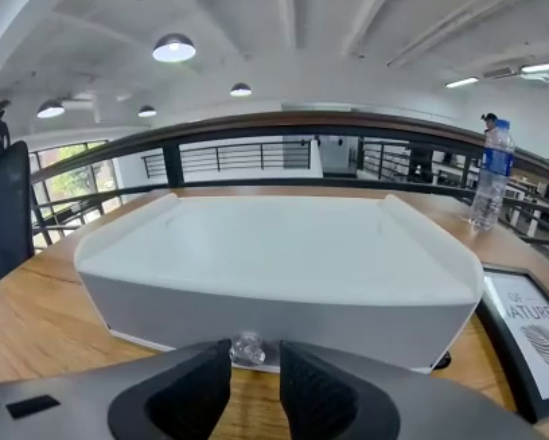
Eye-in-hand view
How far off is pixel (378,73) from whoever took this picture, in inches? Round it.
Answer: Approximately 171 in.
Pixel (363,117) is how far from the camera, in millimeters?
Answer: Approximately 638 mm.
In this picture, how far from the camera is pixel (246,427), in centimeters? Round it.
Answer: Approximately 8 cm.
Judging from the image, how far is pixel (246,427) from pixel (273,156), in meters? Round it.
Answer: Approximately 6.29 m.
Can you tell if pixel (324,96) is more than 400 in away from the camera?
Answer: No.
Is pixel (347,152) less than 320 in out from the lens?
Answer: Yes.
